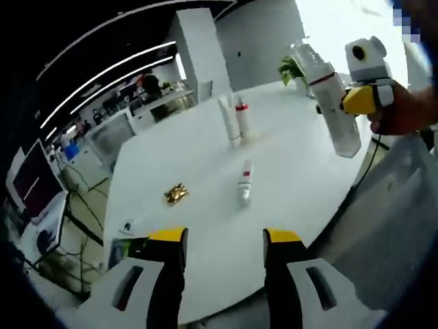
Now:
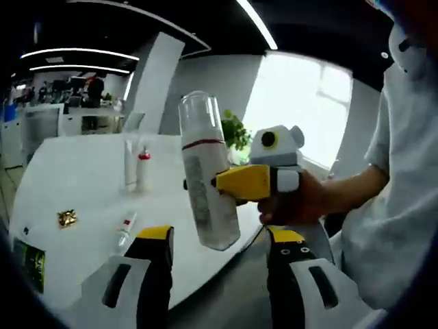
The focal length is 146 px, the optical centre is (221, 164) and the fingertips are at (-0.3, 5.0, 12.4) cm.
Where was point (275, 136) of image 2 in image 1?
[362, 48]
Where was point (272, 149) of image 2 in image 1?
[364, 61]
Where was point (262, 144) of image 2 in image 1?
[355, 57]
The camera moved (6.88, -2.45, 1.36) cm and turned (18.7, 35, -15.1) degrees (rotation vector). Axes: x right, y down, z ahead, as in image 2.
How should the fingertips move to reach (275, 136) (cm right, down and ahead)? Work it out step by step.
In image 1: (362, 48)
Lens distortion: too large to triangulate
Depth ≈ 19.3 cm
Right of the camera ≈ 7.6 cm
Down from the camera ≈ -4.0 cm
Offset = (right, down, depth) − fingertips = (7.6, -4.0, 19.3) − (-0.3, 5.0, 12.4) = (7.9, -9.0, 6.9) cm
Would the fingertips close on that exact spot? no
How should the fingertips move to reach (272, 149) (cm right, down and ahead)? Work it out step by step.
In image 1: (364, 61)
Lens distortion: too large to triangulate
Depth ≈ 19.4 cm
Right of the camera ≈ 7.0 cm
Down from the camera ≈ -2.1 cm
Offset = (right, down, depth) − fingertips = (7.0, -2.1, 19.4) − (-0.3, 5.0, 12.4) = (7.3, -7.1, 7.0) cm
Would the fingertips close on that exact spot? no
